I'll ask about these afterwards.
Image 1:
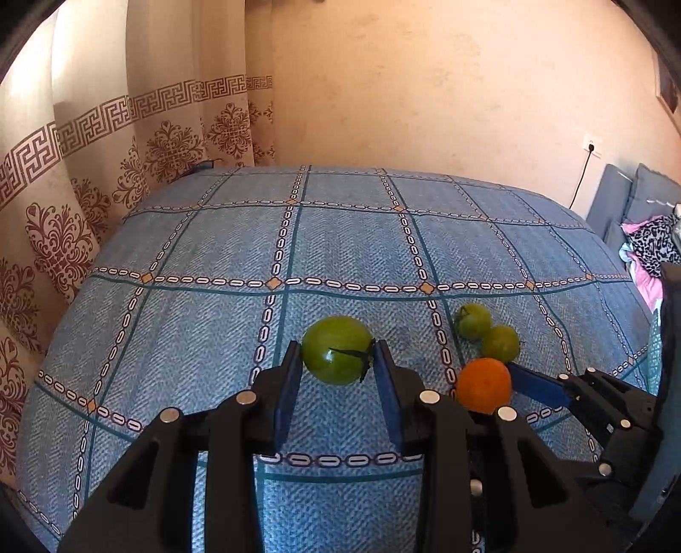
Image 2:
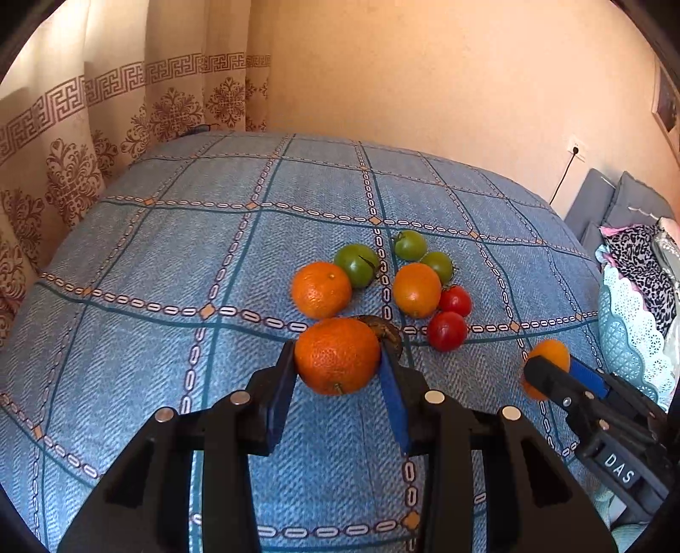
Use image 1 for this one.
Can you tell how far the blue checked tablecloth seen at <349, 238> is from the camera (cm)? It's 25.3 cm away.
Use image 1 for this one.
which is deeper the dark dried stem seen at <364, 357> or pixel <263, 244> It's pixel <263, 244>.
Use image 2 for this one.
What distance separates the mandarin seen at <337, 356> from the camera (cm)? Somewhere near 9.9 cm.
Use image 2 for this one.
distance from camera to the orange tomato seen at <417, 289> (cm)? Its depth is about 17.6 cm.
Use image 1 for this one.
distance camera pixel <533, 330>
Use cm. Around 18.2 cm.
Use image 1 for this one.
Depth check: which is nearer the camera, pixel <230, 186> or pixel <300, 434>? Pixel <300, 434>, by the look of it.
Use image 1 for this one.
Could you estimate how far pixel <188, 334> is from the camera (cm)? It's about 16.5 cm away.
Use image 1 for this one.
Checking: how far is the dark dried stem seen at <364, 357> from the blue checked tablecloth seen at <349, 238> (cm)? approx 15.8 cm
